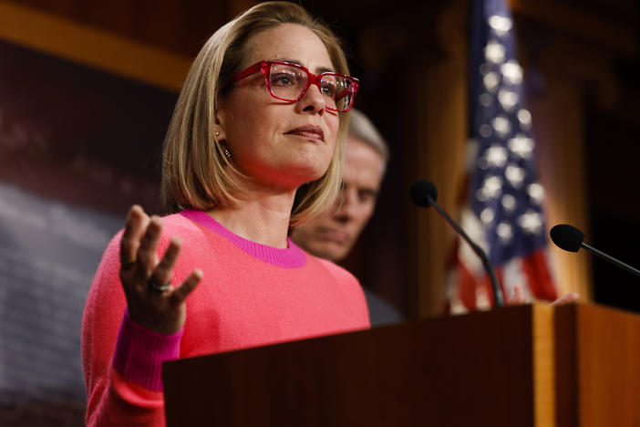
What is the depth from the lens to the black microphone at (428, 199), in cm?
431.2
